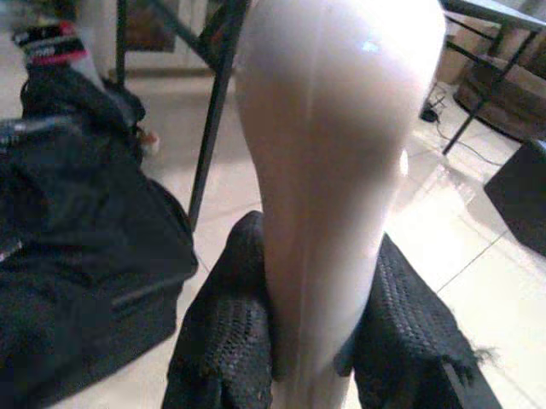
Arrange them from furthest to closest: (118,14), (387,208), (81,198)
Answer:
(118,14)
(81,198)
(387,208)

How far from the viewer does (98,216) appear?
1.811ft

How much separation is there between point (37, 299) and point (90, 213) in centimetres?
16.1

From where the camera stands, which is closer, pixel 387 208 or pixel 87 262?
pixel 387 208

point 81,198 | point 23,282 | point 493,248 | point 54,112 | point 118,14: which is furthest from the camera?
point 493,248

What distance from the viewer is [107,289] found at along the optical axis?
0.482m

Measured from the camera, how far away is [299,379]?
0.069m

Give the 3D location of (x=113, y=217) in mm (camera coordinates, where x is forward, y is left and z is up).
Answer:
(570, 266, -19)

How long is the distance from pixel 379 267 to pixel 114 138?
32.63 inches

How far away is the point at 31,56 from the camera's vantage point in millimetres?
773

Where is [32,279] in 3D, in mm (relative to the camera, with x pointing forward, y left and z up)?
(428, 298, -90)

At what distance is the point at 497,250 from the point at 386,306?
1.458 meters

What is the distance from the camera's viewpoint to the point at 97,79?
0.807m

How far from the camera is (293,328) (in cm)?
6.2

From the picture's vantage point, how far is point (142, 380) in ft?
2.066

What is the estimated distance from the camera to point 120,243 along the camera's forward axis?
54.2 centimetres

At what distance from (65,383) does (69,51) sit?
0.674 m

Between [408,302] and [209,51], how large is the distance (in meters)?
0.710

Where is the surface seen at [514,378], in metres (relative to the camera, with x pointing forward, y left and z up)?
(0.868, -0.587, -0.426)

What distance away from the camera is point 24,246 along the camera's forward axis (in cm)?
45.7

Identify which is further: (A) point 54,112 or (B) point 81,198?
(A) point 54,112

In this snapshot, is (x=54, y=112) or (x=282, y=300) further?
(x=54, y=112)

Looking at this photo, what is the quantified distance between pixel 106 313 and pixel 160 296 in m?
0.093
